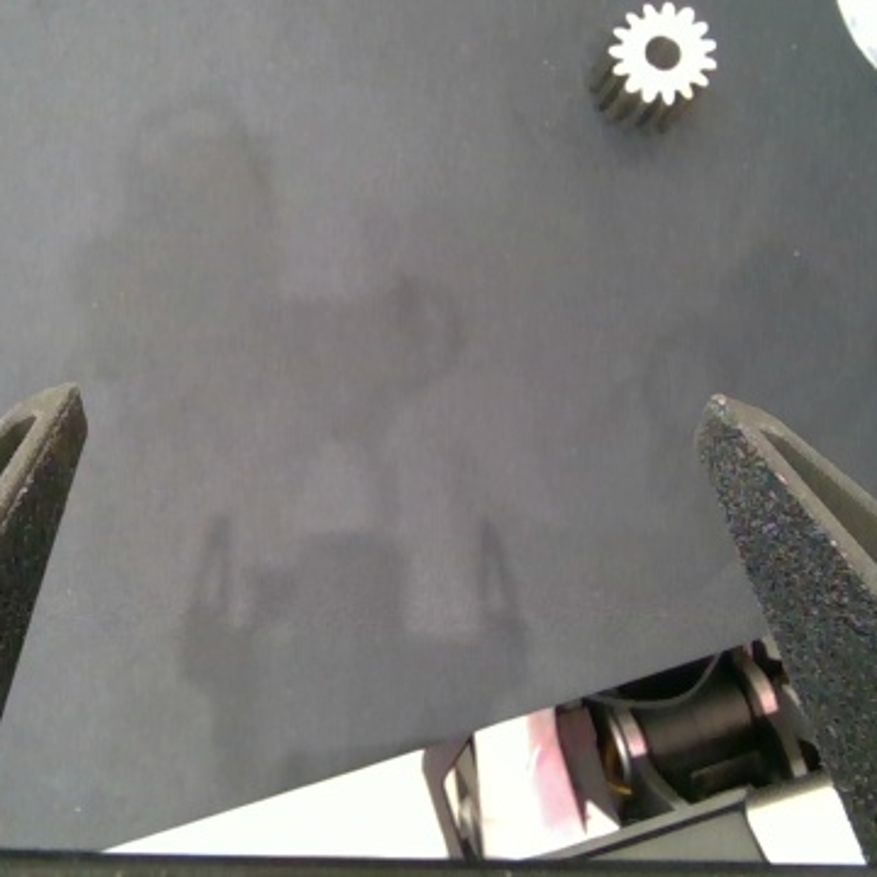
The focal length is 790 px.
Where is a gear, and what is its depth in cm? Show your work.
Location: (654, 69)
Edge pixels: (613, 45), (701, 87)
Apparent size = sqrt((701 - 613)^2 + (87 - 45)^2) = 98 px
Real size ≈ 3.9 cm
Distance from the camera = focal length * real size / apparent size = 790 * 3.9 / 98 = 31.4 cm
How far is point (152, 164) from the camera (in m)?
0.335
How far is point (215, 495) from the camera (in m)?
0.325
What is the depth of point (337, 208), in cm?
33.5
